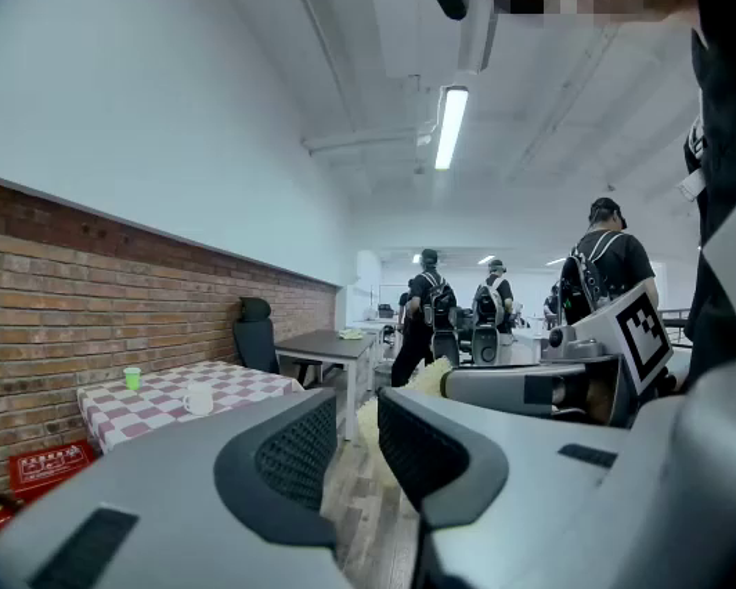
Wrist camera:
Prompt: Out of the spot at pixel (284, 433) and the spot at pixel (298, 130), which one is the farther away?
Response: The spot at pixel (298, 130), it's more distant.

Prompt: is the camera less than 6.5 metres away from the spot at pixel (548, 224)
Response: Yes

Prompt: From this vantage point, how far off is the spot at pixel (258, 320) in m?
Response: That's 1.44 metres.

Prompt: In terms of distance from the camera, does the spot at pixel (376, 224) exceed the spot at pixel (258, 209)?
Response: Yes

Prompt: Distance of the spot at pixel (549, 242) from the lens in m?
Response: The spot at pixel (549, 242) sits about 3.06 metres away.

